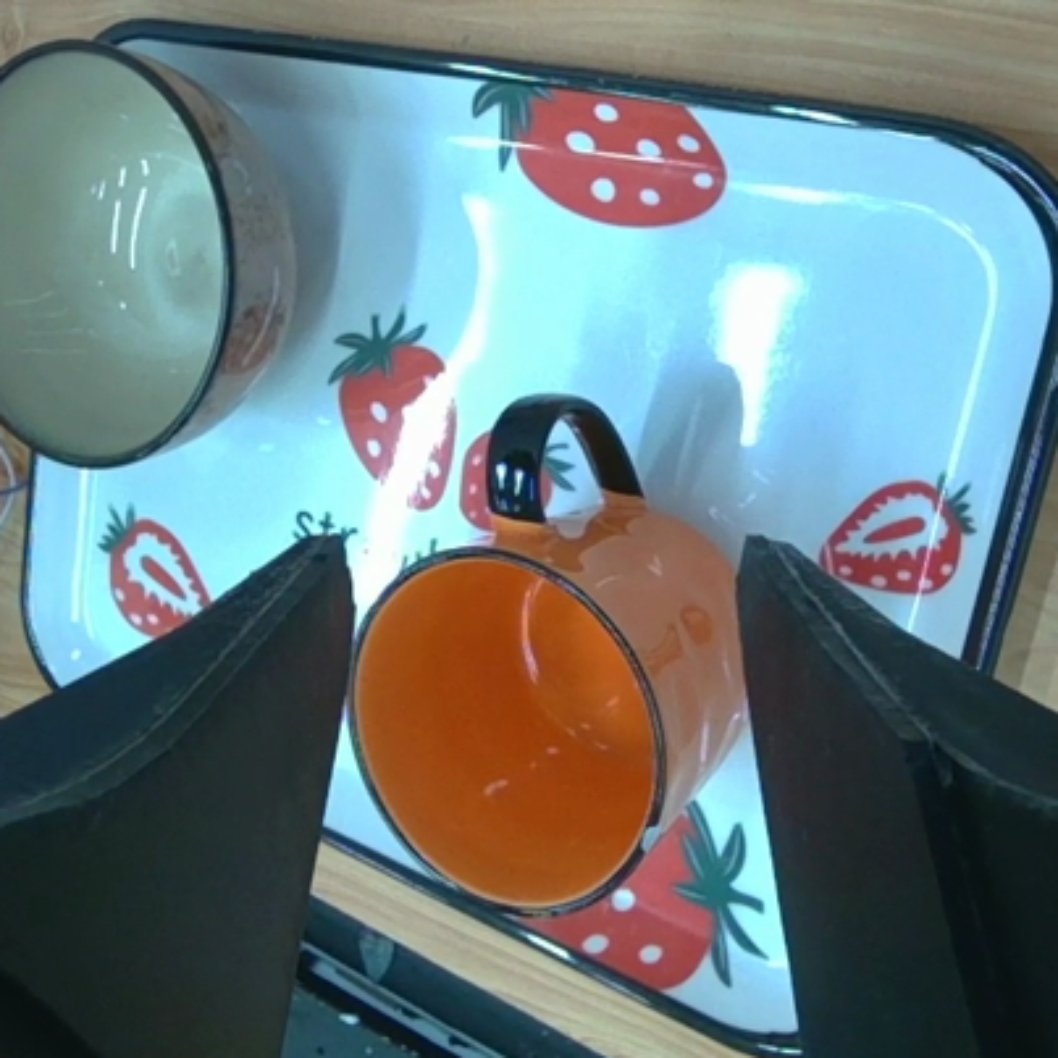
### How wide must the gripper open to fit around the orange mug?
8.6 cm

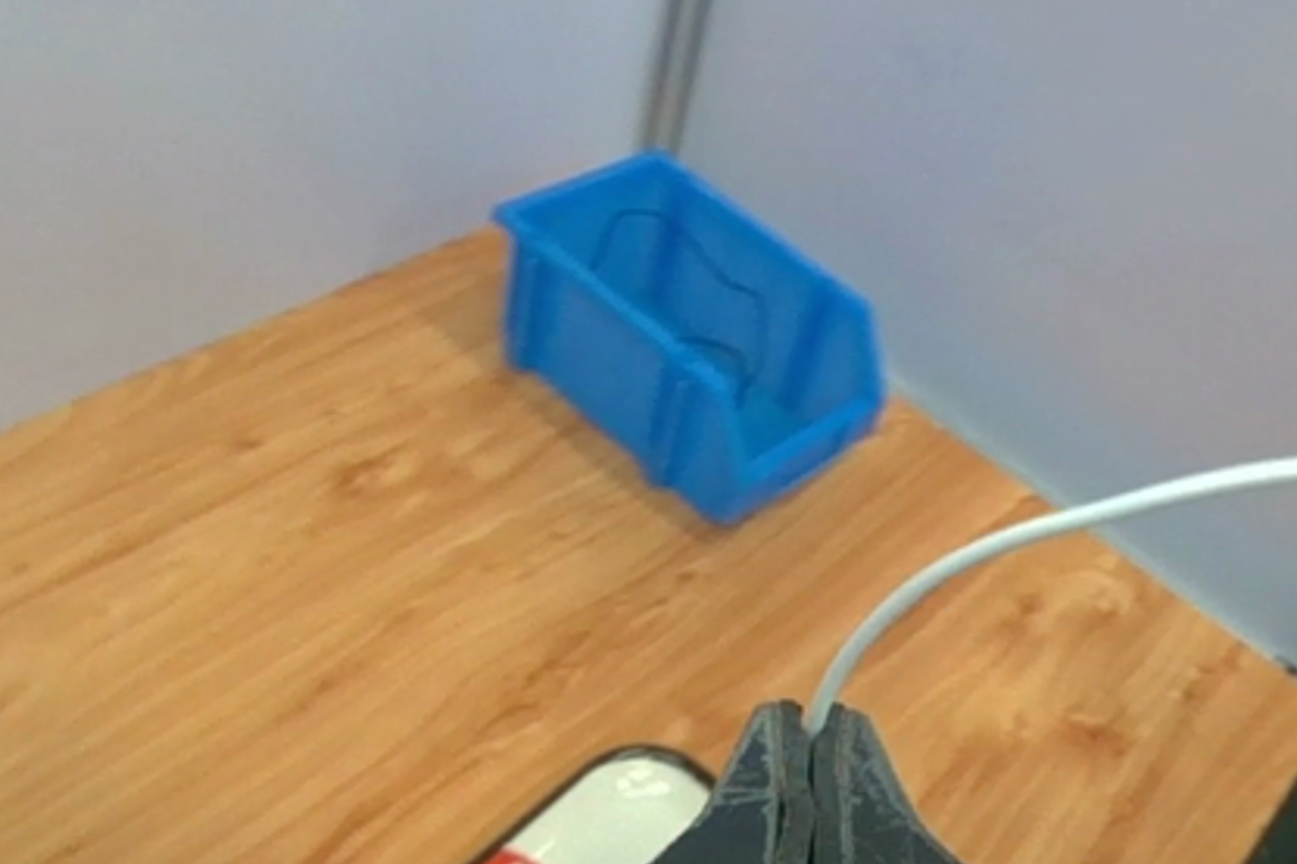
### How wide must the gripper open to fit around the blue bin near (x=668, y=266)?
17.8 cm

